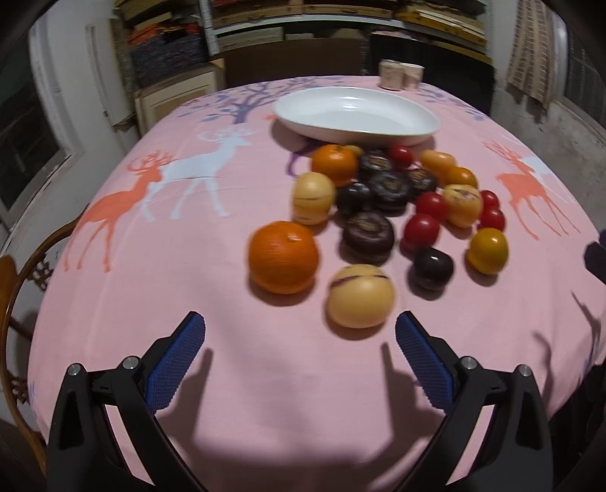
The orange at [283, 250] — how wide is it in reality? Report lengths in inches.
1.6
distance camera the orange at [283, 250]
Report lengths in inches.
5.1
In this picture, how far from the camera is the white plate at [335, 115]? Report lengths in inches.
13.3
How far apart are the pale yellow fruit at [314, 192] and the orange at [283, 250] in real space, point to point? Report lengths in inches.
2.4
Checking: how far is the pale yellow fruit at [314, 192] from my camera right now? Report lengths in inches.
6.7
